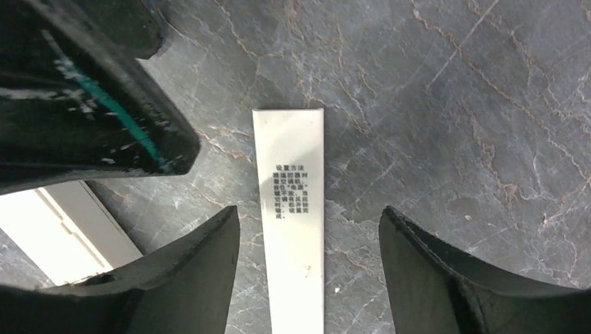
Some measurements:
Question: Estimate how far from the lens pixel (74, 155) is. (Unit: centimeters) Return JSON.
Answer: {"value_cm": 8.1}

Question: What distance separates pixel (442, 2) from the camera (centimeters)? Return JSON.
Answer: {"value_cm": 13.0}

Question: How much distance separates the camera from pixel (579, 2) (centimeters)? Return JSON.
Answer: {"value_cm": 12.7}

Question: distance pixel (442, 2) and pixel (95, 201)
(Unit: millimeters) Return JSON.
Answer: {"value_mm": 169}

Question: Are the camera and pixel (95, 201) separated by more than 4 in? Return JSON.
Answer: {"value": true}

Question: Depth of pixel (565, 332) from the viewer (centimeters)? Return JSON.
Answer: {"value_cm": 4.3}

